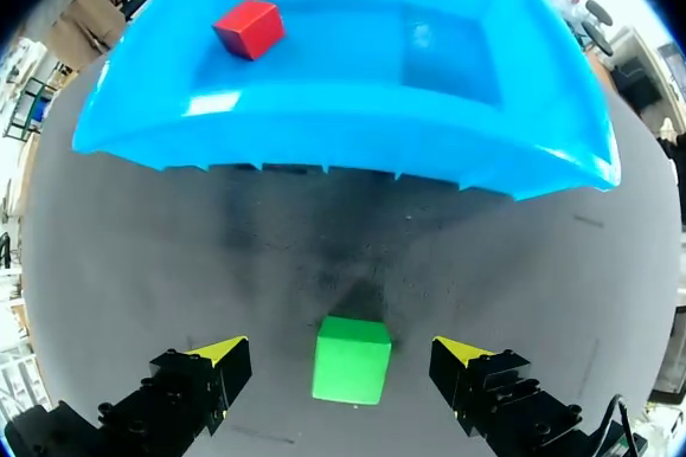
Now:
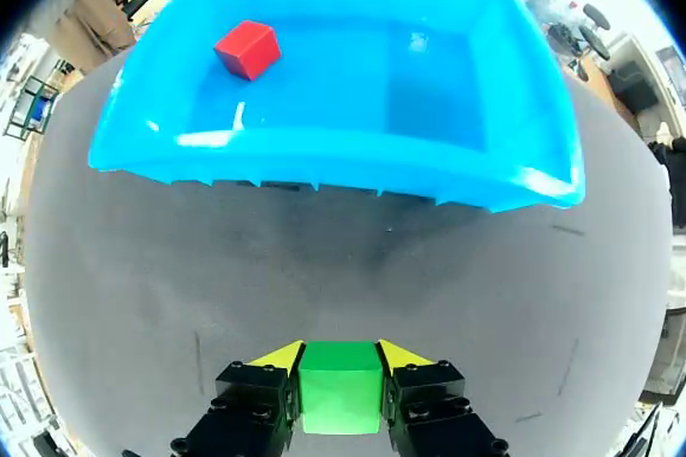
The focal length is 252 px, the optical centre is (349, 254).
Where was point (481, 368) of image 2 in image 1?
hidden
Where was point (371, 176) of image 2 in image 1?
[389, 150]
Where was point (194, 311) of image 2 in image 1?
[190, 310]
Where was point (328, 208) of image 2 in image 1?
[339, 193]
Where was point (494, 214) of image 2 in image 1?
[518, 203]
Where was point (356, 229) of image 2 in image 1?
[370, 216]
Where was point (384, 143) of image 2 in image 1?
[417, 104]
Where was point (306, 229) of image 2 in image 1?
[314, 216]
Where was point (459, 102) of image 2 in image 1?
[476, 84]
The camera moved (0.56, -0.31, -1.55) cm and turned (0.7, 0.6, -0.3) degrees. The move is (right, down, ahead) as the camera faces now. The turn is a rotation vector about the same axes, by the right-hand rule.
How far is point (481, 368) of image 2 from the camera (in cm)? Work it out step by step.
Match in image 1: hidden, so can't triangulate
Estimated depth ≈ 13.8 cm
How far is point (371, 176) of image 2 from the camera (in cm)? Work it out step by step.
Match in image 1: (389, 150)
Lens distortion: too large to triangulate
Estimated depth ≈ 10.7 cm
